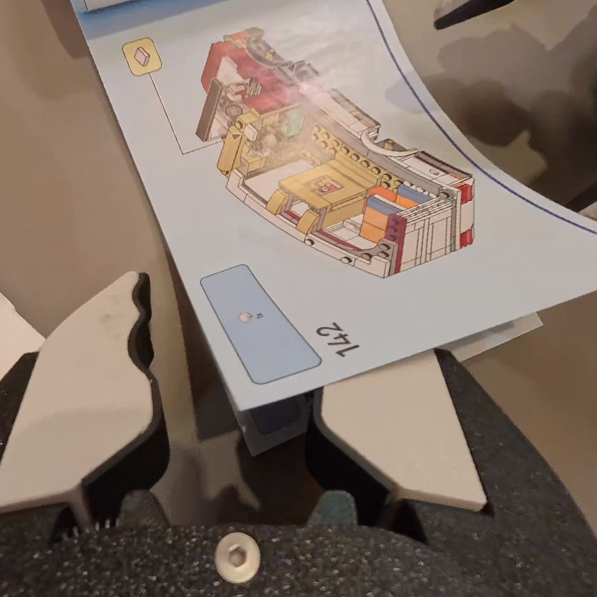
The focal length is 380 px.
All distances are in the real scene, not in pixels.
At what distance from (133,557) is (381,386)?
0.183 ft

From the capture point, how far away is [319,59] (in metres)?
0.166

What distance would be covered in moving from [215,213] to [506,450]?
0.117m

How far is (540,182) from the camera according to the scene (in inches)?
7.44

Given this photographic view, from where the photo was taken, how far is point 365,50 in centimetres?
17.2

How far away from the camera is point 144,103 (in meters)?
0.145

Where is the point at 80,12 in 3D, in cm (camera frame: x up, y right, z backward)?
(11.8, -9.1, -14.4)

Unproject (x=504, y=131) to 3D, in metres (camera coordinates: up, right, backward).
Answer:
(0.075, 0.090, -0.188)

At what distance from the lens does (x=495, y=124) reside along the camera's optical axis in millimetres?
188

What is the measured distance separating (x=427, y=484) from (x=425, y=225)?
97mm

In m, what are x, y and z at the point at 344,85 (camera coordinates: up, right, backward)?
(0.091, 0.017, -0.167)

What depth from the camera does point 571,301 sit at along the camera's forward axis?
18.4 cm

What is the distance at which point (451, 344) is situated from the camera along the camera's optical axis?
0.164m

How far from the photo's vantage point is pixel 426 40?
0.609ft

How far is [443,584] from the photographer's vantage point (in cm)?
5.0

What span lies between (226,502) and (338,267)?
0.309 feet
